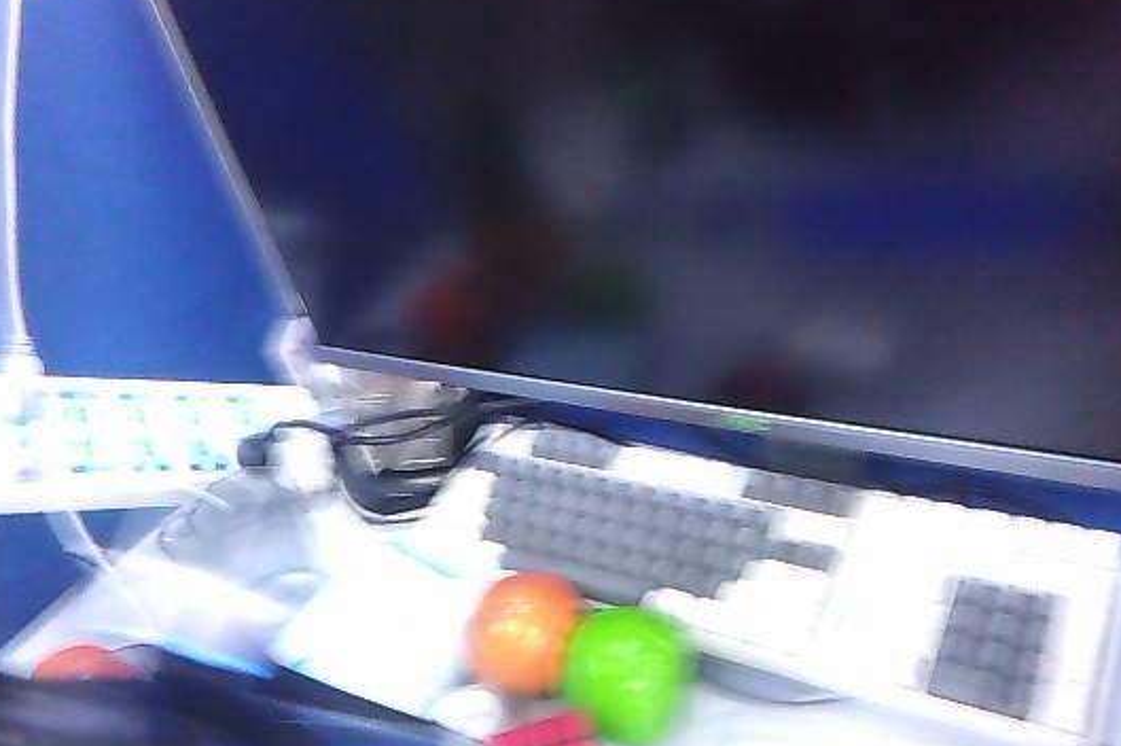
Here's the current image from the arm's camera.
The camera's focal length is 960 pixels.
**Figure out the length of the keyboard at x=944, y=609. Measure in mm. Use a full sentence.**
The span of the keyboard at x=944, y=609 along its longest direction is 439 millimetres.

